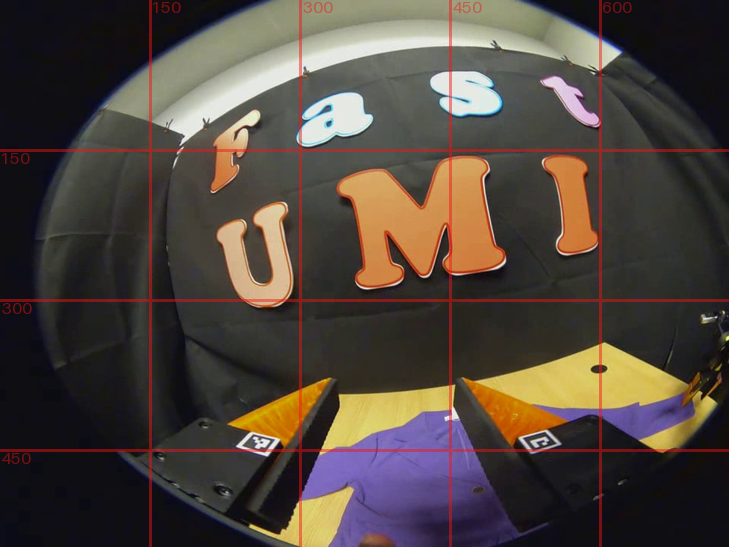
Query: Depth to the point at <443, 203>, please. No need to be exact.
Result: about 58 centimeters
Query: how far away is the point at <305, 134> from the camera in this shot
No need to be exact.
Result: about 67 centimeters
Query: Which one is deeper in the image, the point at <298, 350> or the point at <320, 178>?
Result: the point at <298, 350>
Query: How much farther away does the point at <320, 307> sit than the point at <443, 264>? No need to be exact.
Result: about 12 centimeters
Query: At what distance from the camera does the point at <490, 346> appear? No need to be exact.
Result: about 63 centimeters
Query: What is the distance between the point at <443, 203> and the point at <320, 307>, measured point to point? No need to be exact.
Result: about 49 centimeters
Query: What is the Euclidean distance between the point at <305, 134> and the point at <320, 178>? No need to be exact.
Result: about 21 centimeters
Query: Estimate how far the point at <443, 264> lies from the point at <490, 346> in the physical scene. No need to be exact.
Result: about 33 centimeters
